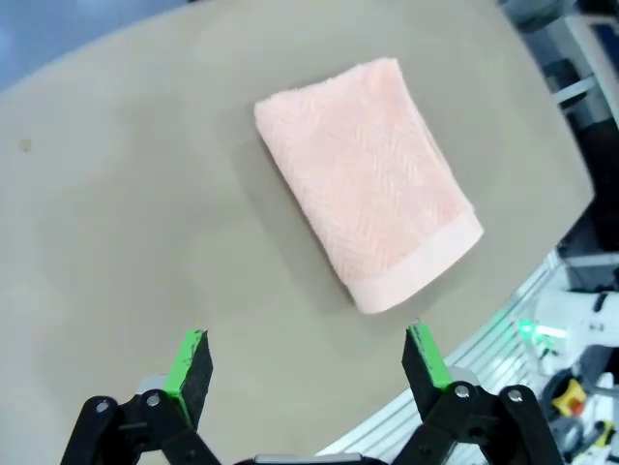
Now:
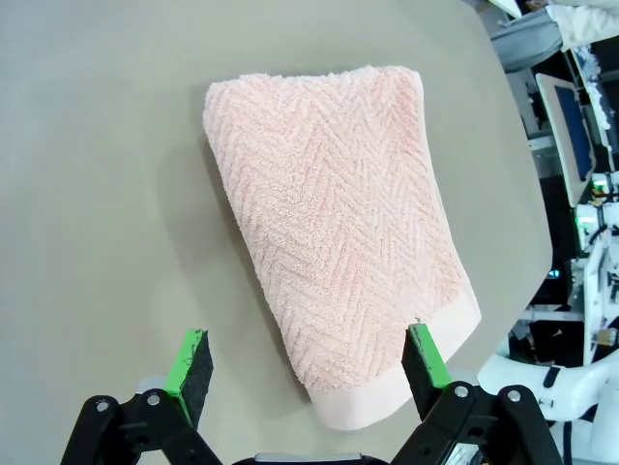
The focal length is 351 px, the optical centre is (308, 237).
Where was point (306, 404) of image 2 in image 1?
[351, 303]
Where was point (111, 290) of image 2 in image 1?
[216, 232]
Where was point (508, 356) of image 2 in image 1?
[568, 290]
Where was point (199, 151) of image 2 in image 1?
[258, 142]
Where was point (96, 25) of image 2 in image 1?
[174, 77]
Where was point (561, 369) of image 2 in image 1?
[609, 294]
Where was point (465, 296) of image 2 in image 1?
[464, 216]
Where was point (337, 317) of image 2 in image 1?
[353, 229]
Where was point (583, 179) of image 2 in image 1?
out of view
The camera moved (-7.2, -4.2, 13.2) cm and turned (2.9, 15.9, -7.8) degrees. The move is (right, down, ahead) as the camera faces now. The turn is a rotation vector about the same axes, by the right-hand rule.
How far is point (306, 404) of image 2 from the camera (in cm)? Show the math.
Same point in image 1: (351, 303)
Lens distortion: too large to triangulate
Depth by eye: about 27.5 cm
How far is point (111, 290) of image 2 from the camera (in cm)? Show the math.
Same point in image 1: (216, 232)
Lens distortion: too large to triangulate
Depth by eye: about 20.1 cm
